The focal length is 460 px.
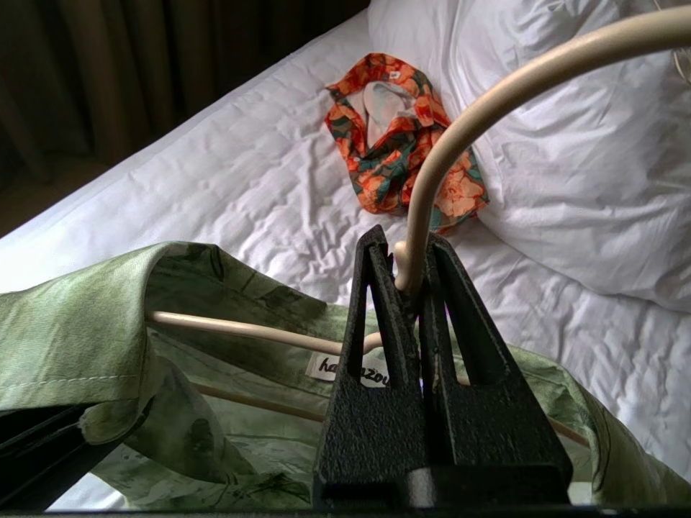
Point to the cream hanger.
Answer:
[555,57]

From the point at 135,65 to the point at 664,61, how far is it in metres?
1.43

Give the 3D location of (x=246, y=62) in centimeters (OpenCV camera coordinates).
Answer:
(-38.0, -76.1, 181.6)

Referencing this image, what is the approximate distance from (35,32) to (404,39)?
3.217 feet

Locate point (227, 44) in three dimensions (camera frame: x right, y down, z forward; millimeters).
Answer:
(-422, -772, 1696)

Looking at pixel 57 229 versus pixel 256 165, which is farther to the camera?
pixel 256 165

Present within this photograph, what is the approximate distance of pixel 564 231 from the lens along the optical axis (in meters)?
0.81

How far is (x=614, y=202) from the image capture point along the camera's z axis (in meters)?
0.77

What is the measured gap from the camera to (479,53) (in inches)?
33.79

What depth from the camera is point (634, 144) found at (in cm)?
73.1

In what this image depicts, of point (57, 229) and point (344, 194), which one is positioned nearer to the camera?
point (57, 229)

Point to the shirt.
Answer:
(52, 332)

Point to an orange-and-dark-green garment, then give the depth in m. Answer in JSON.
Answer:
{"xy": [404, 144], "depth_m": 0.850}

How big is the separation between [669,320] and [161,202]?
0.96 meters

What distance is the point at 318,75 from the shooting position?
1064mm

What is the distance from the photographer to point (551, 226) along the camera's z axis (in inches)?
32.15

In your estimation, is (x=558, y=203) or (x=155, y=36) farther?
(x=155, y=36)

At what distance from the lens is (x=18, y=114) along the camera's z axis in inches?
52.40

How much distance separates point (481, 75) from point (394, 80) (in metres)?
0.20

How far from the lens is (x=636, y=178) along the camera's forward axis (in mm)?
744
